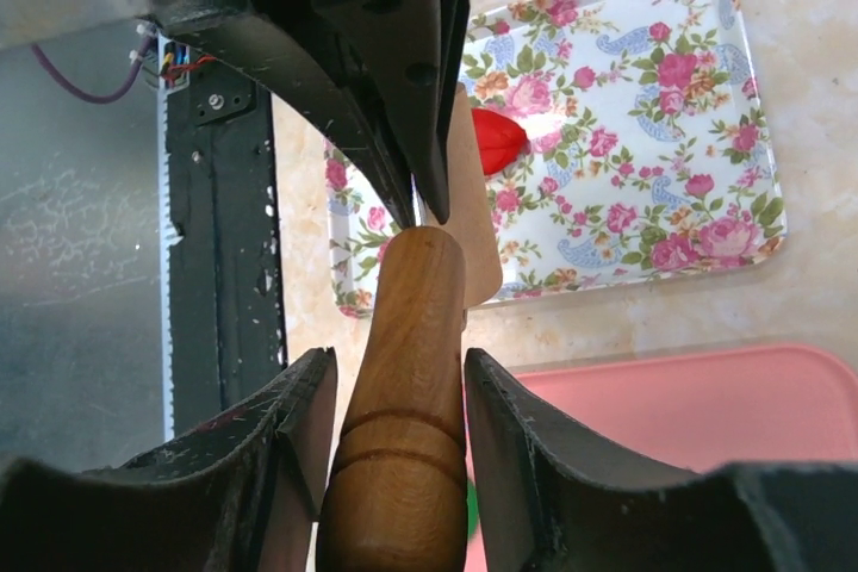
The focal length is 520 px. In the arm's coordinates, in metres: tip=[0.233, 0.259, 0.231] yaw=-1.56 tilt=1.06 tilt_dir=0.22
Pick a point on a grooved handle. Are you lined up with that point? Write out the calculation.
Grooved handle: pixel (393, 505)
Spot straight below the gripper: (396, 360)
Gap right in the picture ≈ 0.019 m
Gap up in the picture ≈ -0.027 m
Picture right, in the arm's axes = (cos(yaw), sin(yaw)) = (cos(-1.56), sin(-1.56)) = (0.011, -1.000)
Picture up, in the arm's axes = (-sin(yaw), cos(yaw)) = (1.000, 0.011)
Move = gap right × picture right + gap up × picture up = 0.019 × (0.011, -1.000) + (-0.027) × (1.000, 0.011) = (-0.027, -0.019) m
New position = tip + move = (0.233, 0.259) + (-0.027, -0.019) = (0.206, 0.240) m
Distance to move = √((-0.027)² + (-0.019)²) = 0.033 m
Lined up (within 0.02 m)? 0.033 ≥ 0.02, so no
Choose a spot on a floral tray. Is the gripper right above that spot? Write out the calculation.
Floral tray: pixel (635, 199)
Spot straight below the gripper: (396, 360)
Gap right in the picture ≈ 0.083 m
Gap up in the picture ≈ 0.106 m
Picture right, in the arm's axes = (cos(yaw), sin(yaw)) = (cos(-1.56), sin(-1.56)) = (0.011, -1.000)
Picture up, in the arm's axes = (-sin(yaw), cos(yaw)) = (1.000, 0.011)
Move = gap right × picture right + gap up × picture up = 0.083 × (0.011, -1.000) + 0.106 × (1.000, 0.011) = (0.107, -0.082) m
New position = tip + move = (0.233, 0.259) + (0.107, -0.082) = (0.340, 0.177) m
Distance to move = √(0.107² + (-0.082)²) = 0.135 m
Lined up (within 0.02 m)? 0.135 ≥ 0.02, so no
